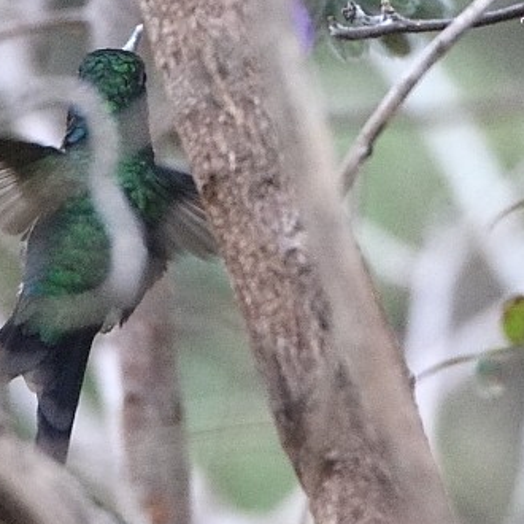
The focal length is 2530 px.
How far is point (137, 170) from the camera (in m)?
0.558
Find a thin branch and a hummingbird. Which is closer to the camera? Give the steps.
Thin branch: pixel (437, 54), depth ≈ 42.5 cm
Hummingbird: pixel (78, 237), depth ≈ 56.7 cm
Comparison: 42.5 < 56.7
Closer: thin branch
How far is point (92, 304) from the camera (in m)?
0.550
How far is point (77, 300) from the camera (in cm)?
55.4
